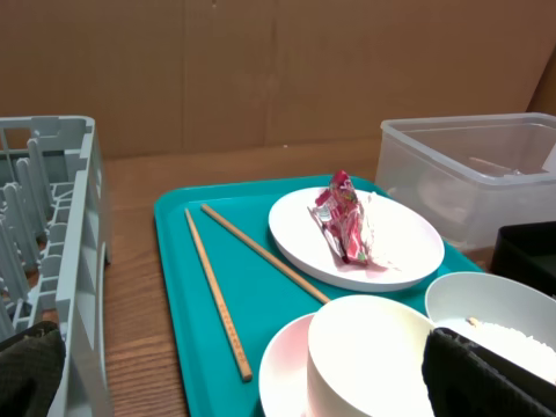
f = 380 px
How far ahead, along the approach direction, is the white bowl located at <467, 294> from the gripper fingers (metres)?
0.185 m
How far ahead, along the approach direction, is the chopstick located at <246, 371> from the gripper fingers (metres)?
0.120 m
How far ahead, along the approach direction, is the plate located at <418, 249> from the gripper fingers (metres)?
0.263 m
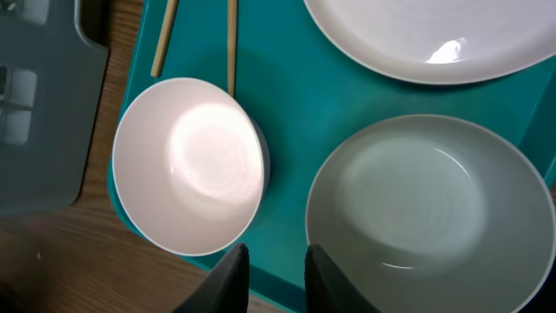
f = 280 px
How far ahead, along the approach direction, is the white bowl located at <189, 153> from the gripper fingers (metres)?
0.137 m
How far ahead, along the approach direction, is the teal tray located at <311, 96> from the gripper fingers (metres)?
0.134 m
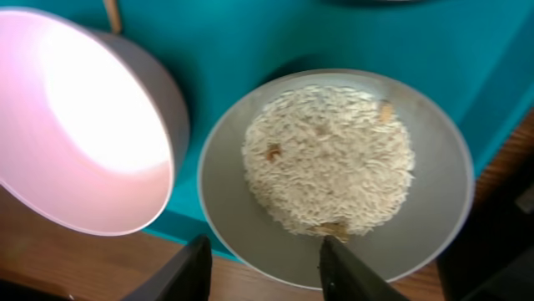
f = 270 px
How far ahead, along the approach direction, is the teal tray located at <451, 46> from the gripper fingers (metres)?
0.069 m
